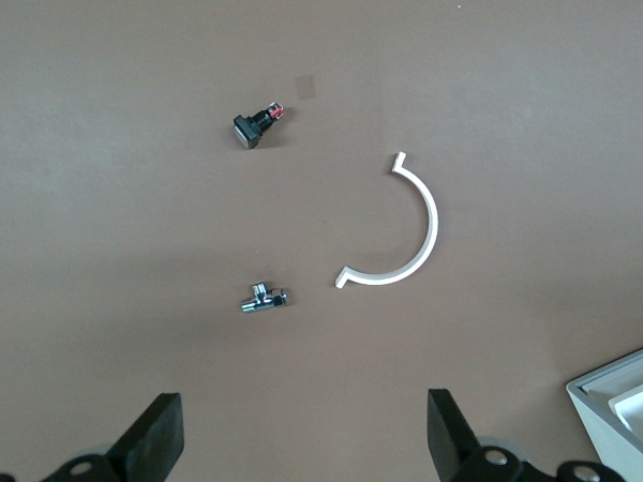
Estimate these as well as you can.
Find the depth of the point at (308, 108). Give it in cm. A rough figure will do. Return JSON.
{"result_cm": 54}
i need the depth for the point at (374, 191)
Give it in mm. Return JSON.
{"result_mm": 549}
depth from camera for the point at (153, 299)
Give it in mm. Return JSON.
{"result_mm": 582}
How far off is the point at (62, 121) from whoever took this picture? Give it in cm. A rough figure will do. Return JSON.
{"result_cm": 55}
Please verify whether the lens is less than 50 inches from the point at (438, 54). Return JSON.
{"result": true}
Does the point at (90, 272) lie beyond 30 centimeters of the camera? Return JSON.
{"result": true}
